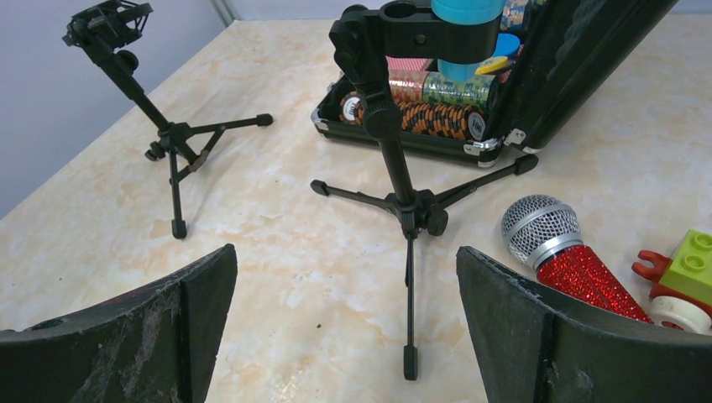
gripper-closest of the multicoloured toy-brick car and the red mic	the red mic
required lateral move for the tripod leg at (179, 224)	left
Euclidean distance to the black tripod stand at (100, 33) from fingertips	14 inches
